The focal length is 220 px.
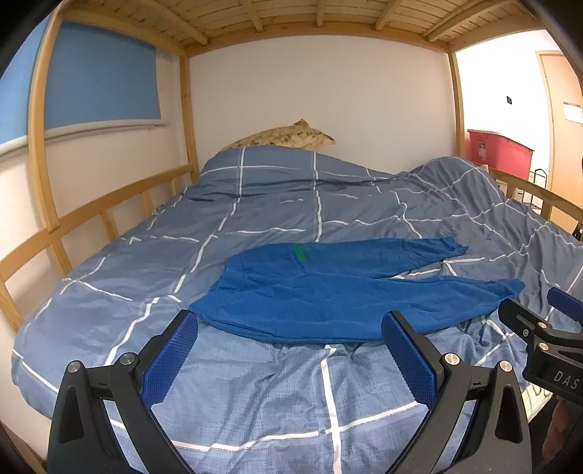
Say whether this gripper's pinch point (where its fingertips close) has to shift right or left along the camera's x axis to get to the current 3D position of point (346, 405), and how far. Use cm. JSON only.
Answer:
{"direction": "right", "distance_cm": 6.4}

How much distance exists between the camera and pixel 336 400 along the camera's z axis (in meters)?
0.209

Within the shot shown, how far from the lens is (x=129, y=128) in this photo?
2.655 ft

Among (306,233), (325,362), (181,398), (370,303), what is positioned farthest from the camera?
(306,233)

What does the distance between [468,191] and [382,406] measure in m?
1.072

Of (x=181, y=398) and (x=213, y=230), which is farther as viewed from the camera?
(x=213, y=230)

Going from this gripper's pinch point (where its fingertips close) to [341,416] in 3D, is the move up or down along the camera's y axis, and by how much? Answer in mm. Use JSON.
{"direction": "down", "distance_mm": 150}

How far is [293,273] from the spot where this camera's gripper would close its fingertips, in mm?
340

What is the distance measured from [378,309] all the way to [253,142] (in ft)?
3.133

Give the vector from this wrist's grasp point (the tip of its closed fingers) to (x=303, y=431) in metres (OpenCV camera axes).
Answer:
(0.015, 0.161, 0.049)

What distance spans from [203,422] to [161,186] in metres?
1.211

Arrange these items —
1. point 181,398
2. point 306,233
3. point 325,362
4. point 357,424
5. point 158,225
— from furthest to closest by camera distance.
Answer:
point 158,225 > point 306,233 > point 325,362 > point 181,398 > point 357,424

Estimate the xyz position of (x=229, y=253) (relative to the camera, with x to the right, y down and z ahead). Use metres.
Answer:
(-0.156, 0.014, 0.570)

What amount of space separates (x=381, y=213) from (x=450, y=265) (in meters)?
0.335

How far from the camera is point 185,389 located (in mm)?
207

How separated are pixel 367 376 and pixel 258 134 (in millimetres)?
1160

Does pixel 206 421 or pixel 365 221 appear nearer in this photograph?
pixel 206 421

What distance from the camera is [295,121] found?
1.234 m

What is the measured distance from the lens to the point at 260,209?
789mm

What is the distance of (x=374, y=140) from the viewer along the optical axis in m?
1.227

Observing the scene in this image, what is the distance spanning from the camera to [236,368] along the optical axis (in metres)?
0.253

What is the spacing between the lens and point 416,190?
3.024ft

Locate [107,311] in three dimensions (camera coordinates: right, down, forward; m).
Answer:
(-0.359, 0.127, 0.323)

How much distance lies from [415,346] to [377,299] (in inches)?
12.34

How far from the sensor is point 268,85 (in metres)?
1.141

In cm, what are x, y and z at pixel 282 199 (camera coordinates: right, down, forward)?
(-2.7, -19.0, 87.6)
